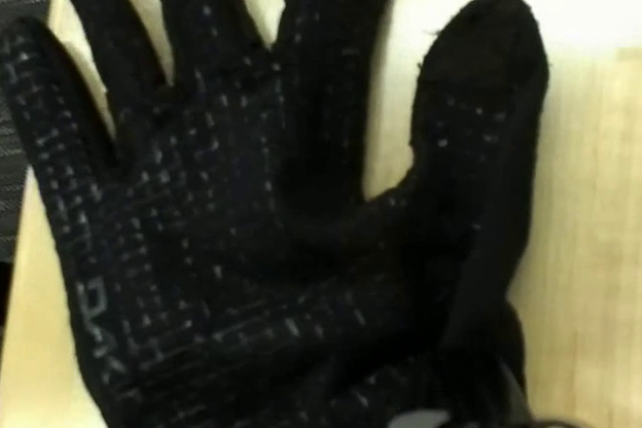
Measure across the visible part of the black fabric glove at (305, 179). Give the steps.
Actual size ≈ 12.6 cm
Edge pixels: (57, 249), (539, 115)
Apparent size = √((539 - 57)² + (249 - 115)²) = 500 px
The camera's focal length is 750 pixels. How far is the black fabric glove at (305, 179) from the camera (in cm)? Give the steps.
Distance = focal length · actual size / apparent size = 750 · 12.6 / 500 = 18.9 cm
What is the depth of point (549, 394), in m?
0.184
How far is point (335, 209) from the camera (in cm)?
18.9
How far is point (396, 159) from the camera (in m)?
0.194
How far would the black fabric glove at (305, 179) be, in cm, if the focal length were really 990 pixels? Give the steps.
Distance = focal length · actual size / apparent size = 990 · 12.6 / 500 = 24.9 cm
